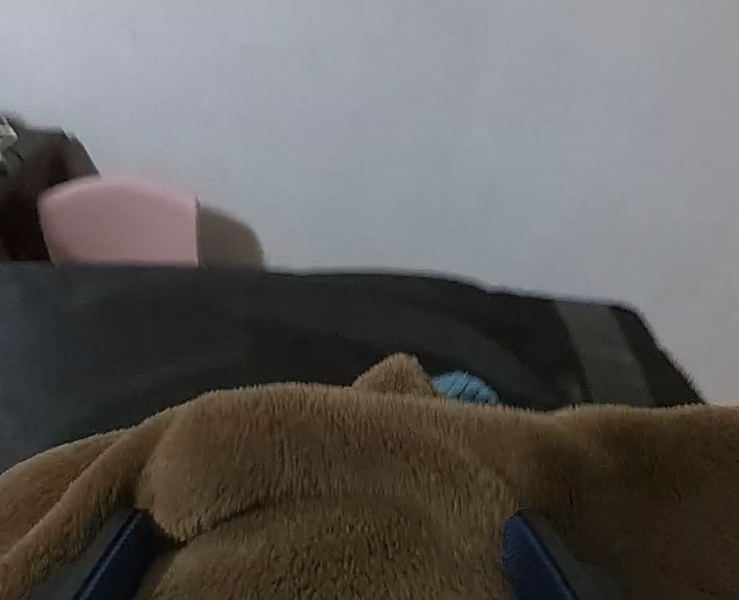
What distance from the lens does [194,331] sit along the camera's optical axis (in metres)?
0.249

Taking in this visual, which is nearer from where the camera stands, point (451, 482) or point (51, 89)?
point (451, 482)

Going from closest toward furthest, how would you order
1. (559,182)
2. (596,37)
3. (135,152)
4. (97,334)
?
(97,334), (596,37), (559,182), (135,152)

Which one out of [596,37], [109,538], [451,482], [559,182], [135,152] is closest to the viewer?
[109,538]

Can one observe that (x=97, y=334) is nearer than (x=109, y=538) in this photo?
No

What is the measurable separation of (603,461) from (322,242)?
69.2cm

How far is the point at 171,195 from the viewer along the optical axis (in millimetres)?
717

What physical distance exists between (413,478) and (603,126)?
0.594 m

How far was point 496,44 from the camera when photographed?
20.67 inches

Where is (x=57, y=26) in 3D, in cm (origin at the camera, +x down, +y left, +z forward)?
(-43.9, 44.8, 57.0)

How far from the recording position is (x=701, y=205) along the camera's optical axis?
0.581 m

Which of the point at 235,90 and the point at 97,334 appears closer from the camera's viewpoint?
the point at 97,334

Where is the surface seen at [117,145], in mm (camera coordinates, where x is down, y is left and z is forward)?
(-265, 397, 716)

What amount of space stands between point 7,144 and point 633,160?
3.001 ft

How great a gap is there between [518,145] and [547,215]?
0.112 meters

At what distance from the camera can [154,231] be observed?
0.729 metres

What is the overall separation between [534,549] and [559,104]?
58.7 cm

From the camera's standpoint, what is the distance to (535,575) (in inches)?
3.44

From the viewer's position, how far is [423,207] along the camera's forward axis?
2.321 feet

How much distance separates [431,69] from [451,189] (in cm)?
17.5

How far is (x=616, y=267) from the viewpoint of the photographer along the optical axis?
27.19 inches

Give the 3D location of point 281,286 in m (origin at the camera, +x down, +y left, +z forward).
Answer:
(-0.009, 0.051, 0.293)

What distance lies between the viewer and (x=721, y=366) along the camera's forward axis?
0.750 meters
